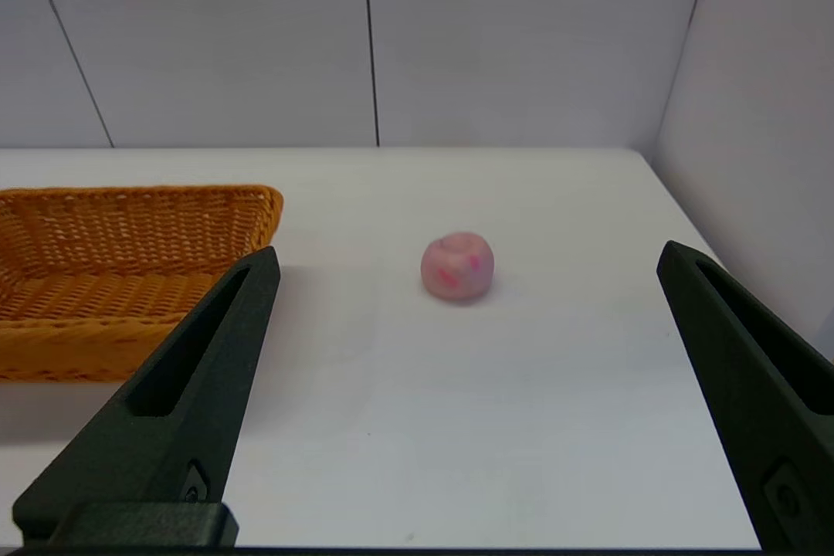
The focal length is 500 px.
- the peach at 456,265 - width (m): 0.06
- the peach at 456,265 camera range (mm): 407
